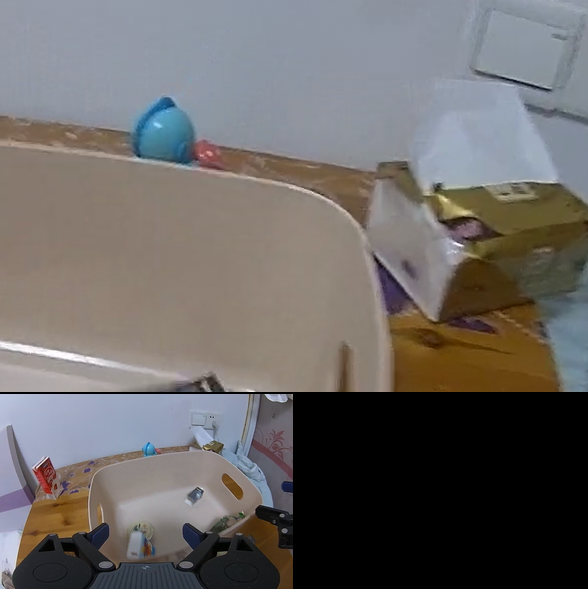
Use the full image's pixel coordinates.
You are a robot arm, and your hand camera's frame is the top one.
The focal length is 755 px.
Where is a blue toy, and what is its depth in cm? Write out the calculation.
Position in the image: (168, 132)
Edge pixels: (133, 129), (195, 132)
Size in pixels = sqrt((195 - 133)**2 + (132 - 129)**2) = 62 px
True size ~ 4.3 cm
Distance from the camera = focal length * true size / size in pixels = 755 * 4.3 / 62 = 52.4 cm
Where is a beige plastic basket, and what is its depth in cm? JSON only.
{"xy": [32, 177], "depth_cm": 33.2}
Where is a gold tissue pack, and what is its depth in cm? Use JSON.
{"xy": [494, 237], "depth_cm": 43.5}
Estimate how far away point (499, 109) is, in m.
0.511
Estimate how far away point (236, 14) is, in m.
0.557
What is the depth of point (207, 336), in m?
0.368
